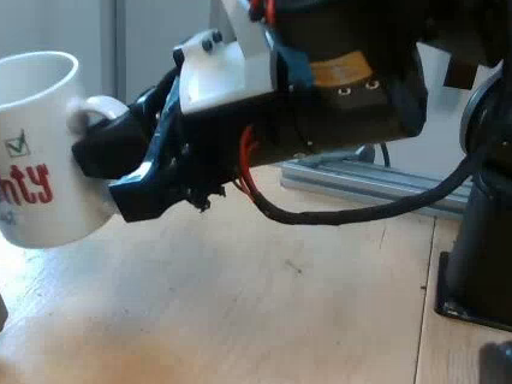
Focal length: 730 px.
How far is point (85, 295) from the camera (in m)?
0.490
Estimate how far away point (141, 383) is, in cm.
42.4
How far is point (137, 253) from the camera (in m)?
0.537
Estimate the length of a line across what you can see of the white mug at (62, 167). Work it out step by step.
Physical span ≈ 12.0 cm
Endpoints: (12, 57), (91, 231)
Span in the image = √((91 - 12)² + (231 - 57)²) = 191 px
